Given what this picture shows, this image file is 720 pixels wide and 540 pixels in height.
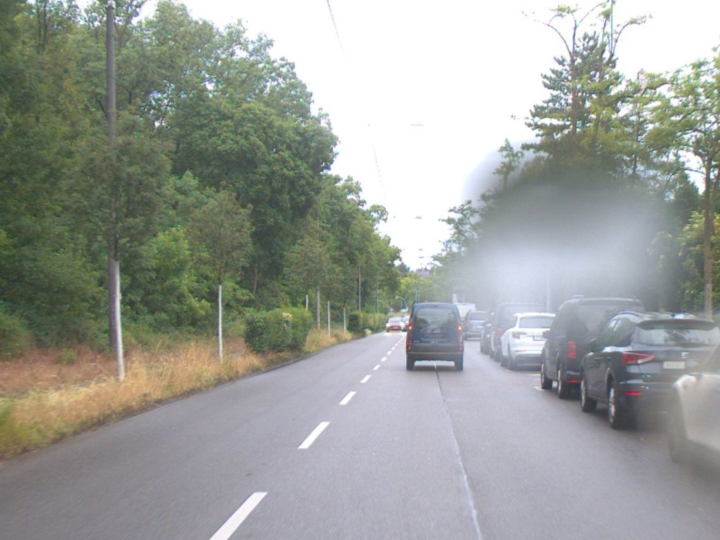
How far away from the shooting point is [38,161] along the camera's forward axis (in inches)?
1343

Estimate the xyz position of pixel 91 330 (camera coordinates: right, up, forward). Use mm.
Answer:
(-9018, -1963, 36465)

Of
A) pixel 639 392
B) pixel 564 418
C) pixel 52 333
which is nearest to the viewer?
pixel 639 392

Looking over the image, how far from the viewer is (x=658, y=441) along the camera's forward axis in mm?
12620

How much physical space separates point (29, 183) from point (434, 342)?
45.5ft

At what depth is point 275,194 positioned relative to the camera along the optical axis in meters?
66.7

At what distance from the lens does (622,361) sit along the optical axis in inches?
558

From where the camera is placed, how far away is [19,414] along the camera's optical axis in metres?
13.5

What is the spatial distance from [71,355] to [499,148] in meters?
47.3

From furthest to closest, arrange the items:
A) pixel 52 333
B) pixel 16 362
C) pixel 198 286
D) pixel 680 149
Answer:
1. pixel 198 286
2. pixel 52 333
3. pixel 16 362
4. pixel 680 149

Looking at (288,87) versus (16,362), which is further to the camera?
(288,87)

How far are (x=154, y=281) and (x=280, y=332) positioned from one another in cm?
1375

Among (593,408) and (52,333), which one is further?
(52,333)

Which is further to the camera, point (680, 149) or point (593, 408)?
point (680, 149)

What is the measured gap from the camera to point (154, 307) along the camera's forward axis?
45881 mm

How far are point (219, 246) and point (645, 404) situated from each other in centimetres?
1670

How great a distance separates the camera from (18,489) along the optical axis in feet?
33.2

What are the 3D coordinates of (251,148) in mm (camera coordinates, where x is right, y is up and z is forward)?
(-6427, 6880, 63828)

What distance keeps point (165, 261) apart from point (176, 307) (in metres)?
3.24

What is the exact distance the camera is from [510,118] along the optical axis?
41097 millimetres

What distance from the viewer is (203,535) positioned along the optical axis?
7.39m

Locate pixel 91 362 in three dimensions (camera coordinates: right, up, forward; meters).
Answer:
(-7.98, -2.64, 32.33)

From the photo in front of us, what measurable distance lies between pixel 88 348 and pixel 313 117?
4198 cm
